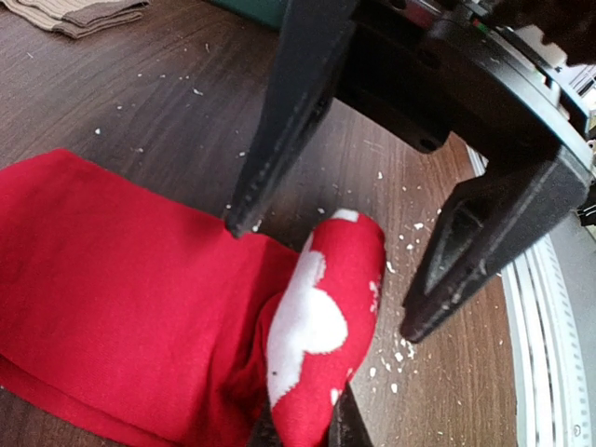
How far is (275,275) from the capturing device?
0.117 m

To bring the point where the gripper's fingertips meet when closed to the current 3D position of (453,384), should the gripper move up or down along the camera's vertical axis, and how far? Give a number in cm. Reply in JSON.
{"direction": "down", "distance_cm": 2.4}

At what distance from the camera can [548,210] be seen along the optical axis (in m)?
0.069

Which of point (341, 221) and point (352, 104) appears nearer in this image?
point (341, 221)

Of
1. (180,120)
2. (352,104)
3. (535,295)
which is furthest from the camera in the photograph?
(535,295)

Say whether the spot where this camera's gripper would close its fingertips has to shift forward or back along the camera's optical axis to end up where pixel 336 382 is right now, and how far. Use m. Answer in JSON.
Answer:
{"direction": "back", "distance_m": 0.020}

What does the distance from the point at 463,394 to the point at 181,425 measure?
0.439 feet

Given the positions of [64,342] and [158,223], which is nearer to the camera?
[64,342]

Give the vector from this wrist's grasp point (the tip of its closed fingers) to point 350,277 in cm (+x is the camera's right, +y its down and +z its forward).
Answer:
(1.3, -3.8, 0.2)

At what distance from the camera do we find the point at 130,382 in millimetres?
76

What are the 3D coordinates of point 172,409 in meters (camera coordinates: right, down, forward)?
(-0.040, 0.052, 0.077)

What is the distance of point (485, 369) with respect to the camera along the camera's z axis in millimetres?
149

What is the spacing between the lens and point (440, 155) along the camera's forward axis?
0.864 feet

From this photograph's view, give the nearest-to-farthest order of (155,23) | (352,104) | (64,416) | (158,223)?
(64,416) < (158,223) < (352,104) < (155,23)

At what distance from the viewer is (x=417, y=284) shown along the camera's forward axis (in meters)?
0.108

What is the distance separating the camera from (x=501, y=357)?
6.30 inches

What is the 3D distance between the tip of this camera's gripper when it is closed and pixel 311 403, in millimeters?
29

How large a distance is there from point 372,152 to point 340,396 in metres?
0.172

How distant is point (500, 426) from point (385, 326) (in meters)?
0.101

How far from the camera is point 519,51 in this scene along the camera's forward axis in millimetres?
67

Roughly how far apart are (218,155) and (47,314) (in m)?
0.105

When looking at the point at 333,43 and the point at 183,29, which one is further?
the point at 183,29

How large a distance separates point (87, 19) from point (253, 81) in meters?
0.137

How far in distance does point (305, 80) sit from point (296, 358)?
0.071 metres

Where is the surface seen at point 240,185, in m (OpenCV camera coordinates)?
(-0.018, -0.013, 0.085)

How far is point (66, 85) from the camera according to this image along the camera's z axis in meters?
0.126

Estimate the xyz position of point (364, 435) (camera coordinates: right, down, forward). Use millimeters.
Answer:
(13, 47, 61)
